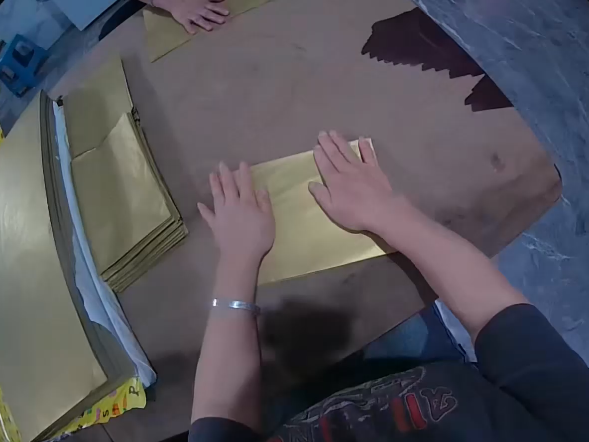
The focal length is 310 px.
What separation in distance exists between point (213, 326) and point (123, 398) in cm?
22.6

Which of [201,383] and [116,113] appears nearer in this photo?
[201,383]

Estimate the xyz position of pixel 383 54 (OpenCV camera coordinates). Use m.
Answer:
(0.146, -0.294, 0.463)

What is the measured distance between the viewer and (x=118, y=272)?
0.44 metres

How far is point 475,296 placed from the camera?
0.929 feet

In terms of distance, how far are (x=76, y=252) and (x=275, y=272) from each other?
0.35m

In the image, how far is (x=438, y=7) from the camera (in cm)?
105.8

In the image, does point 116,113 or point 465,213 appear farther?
point 116,113

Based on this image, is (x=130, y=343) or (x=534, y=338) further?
(x=130, y=343)

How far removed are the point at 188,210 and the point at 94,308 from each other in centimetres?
22.6

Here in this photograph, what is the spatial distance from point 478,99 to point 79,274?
71.9 cm

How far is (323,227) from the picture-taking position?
16.43 inches

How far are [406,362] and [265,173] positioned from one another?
35.5 centimetres

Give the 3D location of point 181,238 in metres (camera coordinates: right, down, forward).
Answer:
(-0.178, 0.027, 0.455)

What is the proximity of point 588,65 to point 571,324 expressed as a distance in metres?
1.30

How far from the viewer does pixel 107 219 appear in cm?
45.1

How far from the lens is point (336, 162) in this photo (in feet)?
1.39

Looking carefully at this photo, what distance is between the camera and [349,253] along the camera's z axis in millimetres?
406

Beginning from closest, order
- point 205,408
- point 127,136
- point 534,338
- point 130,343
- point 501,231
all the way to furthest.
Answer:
point 534,338
point 205,408
point 501,231
point 130,343
point 127,136

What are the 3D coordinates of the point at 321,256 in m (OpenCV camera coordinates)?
(0.037, 0.048, 0.411)

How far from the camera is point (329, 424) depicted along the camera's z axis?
22.3 centimetres

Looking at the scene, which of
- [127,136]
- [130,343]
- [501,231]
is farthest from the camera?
[127,136]

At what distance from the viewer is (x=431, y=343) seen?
1.343 ft
